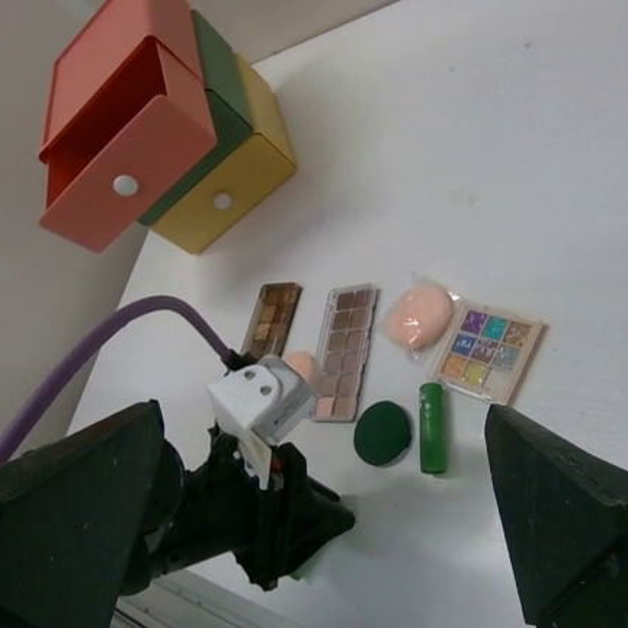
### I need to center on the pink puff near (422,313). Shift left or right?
right

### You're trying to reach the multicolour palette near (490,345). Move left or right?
right

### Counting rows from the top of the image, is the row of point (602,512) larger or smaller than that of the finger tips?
larger

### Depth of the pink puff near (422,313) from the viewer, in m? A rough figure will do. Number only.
0.47

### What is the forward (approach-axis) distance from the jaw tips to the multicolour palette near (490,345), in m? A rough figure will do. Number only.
0.20

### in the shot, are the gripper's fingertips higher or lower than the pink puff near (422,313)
lower

